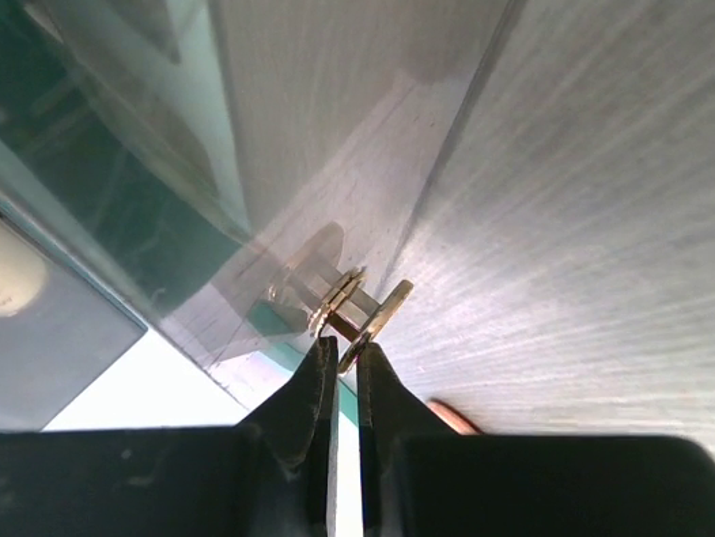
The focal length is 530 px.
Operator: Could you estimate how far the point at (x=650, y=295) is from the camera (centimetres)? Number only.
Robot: 11.7
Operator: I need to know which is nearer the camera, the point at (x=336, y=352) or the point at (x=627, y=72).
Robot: point at (x=627, y=72)
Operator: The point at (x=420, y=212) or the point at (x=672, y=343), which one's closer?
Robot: point at (x=672, y=343)
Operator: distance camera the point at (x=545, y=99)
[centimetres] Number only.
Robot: 10.0
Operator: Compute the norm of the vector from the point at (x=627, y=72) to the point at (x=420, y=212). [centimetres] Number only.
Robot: 8.5
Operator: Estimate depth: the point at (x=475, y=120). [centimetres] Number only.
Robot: 11.9
